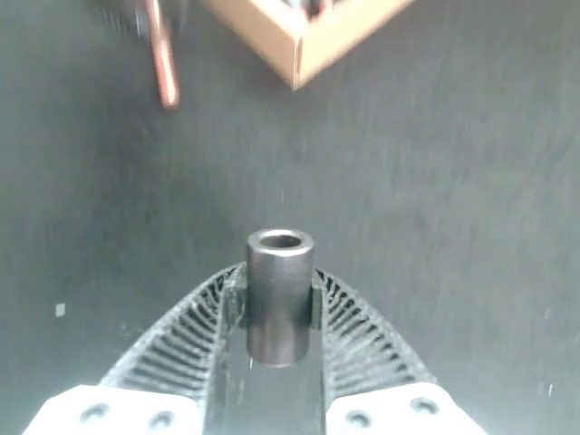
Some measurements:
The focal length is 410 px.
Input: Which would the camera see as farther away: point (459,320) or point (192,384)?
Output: Point (459,320)
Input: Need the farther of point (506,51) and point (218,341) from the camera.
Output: Point (506,51)
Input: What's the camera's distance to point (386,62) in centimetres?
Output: 24 centimeters
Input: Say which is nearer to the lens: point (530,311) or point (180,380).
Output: Point (180,380)
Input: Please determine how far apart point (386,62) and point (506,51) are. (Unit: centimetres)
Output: 7 centimeters
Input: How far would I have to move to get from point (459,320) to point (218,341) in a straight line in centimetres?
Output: 14 centimeters
